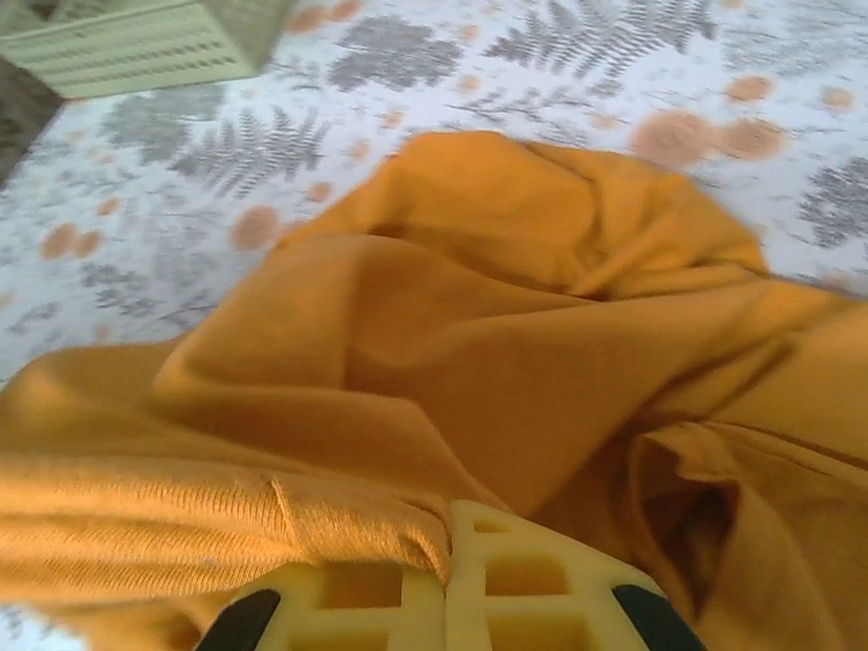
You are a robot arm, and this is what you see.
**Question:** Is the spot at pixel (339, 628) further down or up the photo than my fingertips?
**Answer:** down

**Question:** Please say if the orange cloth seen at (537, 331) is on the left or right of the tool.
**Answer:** right

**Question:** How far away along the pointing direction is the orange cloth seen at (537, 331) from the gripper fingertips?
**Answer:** about 11.4 cm

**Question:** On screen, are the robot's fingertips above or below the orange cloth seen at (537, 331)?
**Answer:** below

